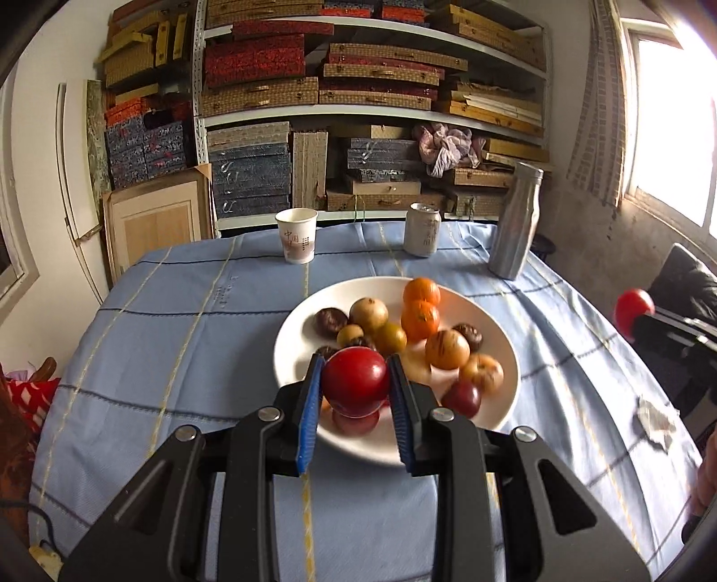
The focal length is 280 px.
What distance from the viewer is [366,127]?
1.146 metres

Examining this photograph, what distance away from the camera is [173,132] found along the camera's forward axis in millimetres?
964

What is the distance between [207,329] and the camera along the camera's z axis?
1.083 ft

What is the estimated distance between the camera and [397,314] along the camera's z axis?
0.355m

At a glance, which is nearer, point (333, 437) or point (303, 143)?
point (333, 437)

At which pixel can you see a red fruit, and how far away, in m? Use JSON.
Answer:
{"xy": [355, 381], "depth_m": 0.105}

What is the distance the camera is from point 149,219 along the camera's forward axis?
1.010 meters

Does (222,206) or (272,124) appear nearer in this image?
(272,124)

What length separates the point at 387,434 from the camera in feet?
0.705

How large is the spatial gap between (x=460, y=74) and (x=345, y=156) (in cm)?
92.4

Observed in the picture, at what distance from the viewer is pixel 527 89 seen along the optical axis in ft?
3.699

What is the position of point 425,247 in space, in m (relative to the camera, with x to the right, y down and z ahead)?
(0.131, -0.088, 0.492)

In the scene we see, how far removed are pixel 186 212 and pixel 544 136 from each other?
2033 millimetres

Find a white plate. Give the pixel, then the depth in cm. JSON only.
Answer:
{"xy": [300, 327], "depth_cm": 31.0}

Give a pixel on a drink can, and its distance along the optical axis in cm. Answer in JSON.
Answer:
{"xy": [422, 228], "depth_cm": 47.5}

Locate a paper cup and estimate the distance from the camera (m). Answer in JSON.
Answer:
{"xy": [296, 235], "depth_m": 0.443}

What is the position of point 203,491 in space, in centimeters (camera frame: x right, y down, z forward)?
(-4.2, 5.5, 5.4)

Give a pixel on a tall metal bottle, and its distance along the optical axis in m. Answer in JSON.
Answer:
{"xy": [516, 222], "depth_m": 0.406}

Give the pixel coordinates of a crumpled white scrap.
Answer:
(655,421)

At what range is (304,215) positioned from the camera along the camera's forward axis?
475 mm

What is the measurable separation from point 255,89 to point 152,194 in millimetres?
669

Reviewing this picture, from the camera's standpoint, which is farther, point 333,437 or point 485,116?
point 485,116

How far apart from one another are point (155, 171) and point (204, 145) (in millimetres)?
328
